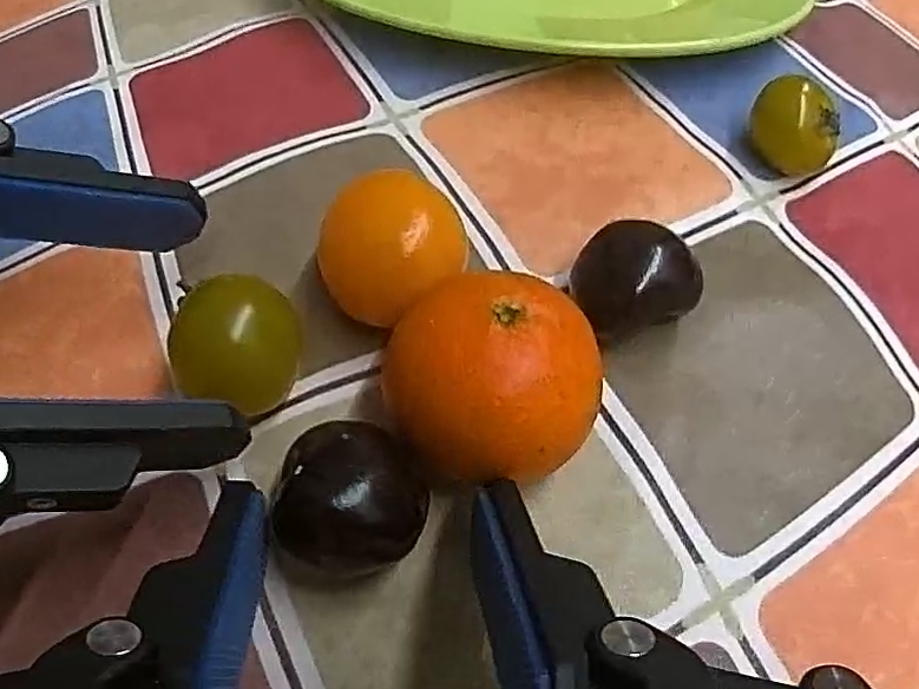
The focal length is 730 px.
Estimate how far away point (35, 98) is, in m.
0.235
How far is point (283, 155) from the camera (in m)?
0.199
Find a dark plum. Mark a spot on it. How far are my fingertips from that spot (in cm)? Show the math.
Where the fingertips would meet: pixel (374, 504), depth ≈ 12.9 cm
Dark plum: pixel (347, 496), depth ≈ 11.1 cm
Forward = object depth − fingertip depth = 11.1 − 12.9 = -1.8 cm
Right of the fingertips ≈ -0.4 cm
Down from the fingertips ≈ -0.6 cm
Total distance = √(forward² + right² + down²) = √((-1.8)² + (-0.4)² + (-0.6)²) = 1.9 cm
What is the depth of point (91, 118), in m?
0.223
